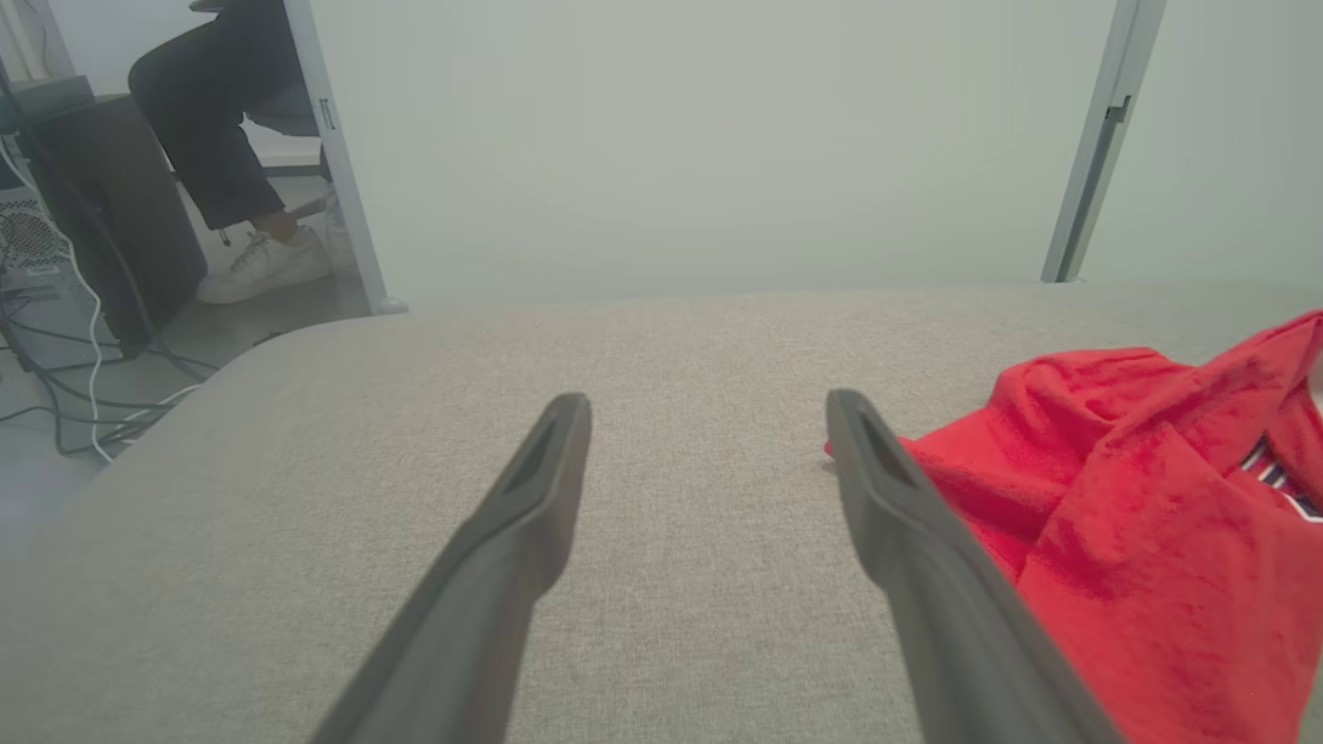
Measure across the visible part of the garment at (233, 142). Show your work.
Actual span: about 41.7 cm
Endpoints: (201, 26), (255, 217)
Span in the image = sqrt((255 - 201)^2 + (217 - 26)^2) = 198 px
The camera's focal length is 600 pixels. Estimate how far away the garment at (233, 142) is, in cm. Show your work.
Distance = focal length * actual span / span in the image = 600 * 41.7 / 198 = 126.4 cm
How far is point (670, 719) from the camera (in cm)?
22.1
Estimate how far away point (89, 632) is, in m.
0.247
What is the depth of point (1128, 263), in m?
0.925
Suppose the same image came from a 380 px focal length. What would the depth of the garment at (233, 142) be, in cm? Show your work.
Distance = focal length * actual span / span in the image = 380 * 41.7 / 198 = 80.0 cm
